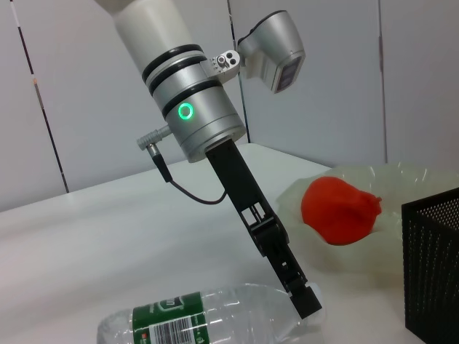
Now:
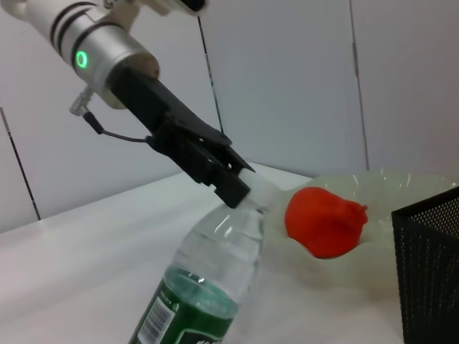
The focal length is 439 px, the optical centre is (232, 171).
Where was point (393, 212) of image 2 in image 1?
[403, 205]
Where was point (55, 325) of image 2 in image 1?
[83, 290]
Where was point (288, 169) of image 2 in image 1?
[307, 157]
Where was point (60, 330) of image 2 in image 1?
[88, 295]
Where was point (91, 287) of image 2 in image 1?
[116, 258]
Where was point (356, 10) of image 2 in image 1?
[384, 5]
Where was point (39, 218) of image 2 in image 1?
[67, 190]
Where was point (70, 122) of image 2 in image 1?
[100, 101]
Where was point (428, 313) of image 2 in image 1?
[430, 300]
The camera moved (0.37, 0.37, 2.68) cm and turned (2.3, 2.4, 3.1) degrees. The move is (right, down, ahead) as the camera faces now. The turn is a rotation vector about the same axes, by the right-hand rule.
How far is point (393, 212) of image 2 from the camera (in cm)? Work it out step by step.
In image 1: (403, 205)
Lens distortion: small
Corrected for the turn = (403, 205) rotated by (-2.3, -2.4, -3.1) degrees = (385, 213)
Disparity in x = 385 - 393 = -8 px, too small to triangulate
Depth by eye ~ 31.1 cm
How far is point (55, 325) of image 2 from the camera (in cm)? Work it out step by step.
In image 1: (83, 290)
Lens distortion: small
Corrected for the turn = (83, 290) rotated by (-2.3, -2.4, -3.1) degrees = (68, 320)
Disparity in x = 68 - 55 = 13 px
Pixels from centre = 68 - 232 = -164 px
Depth = (focal length * move right - pixels from centre * move ahead) / disparity = (439 * 0.37 - (-164) * 2.68) / 13 = (162.43 - (-439.52)) / 13 = 601.95 / 13 = 46.3 cm
